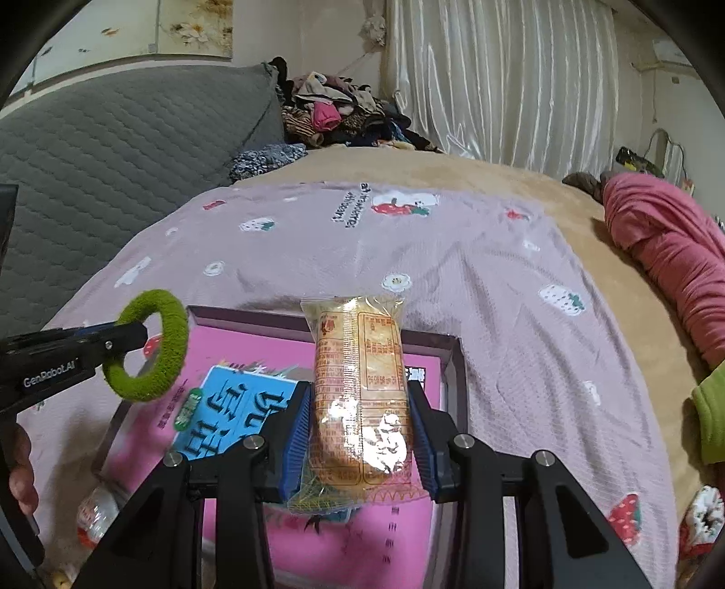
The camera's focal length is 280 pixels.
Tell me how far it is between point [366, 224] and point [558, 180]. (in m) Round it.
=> 2.54 m
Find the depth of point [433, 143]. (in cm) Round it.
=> 182 cm
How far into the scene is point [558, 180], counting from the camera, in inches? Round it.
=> 73 in
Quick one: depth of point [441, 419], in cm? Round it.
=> 9 cm
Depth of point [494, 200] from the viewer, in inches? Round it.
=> 23 in
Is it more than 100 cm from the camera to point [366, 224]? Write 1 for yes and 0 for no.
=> 0
